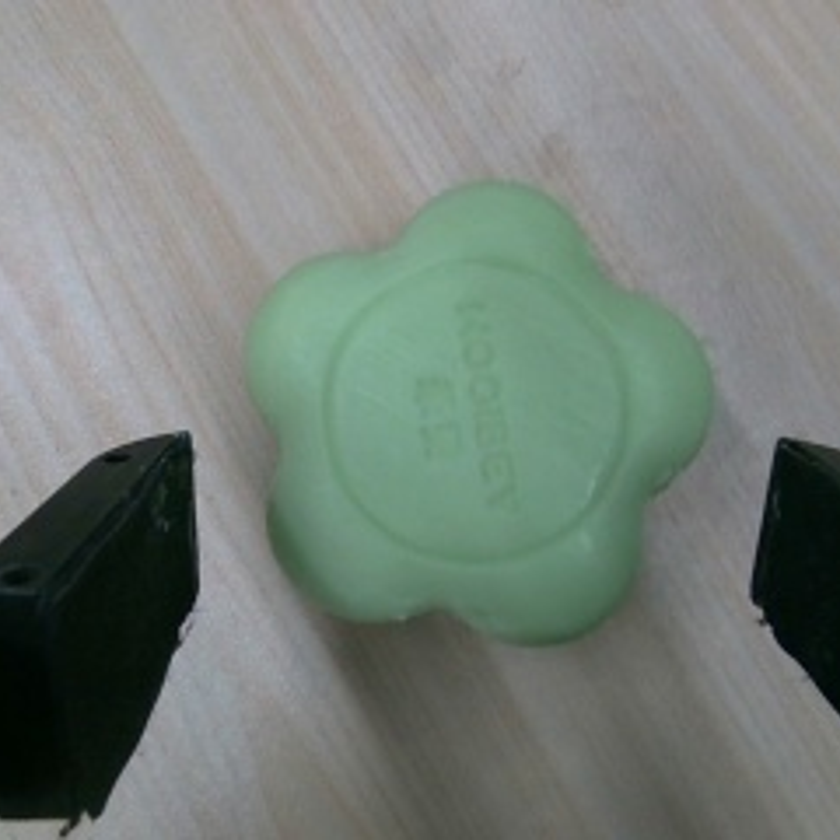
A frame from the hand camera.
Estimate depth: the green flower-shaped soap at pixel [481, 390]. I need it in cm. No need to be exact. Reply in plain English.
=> The green flower-shaped soap at pixel [481, 390] lies at roughly 10 centimetres from the camera.
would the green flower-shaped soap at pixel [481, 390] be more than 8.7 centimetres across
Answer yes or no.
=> no
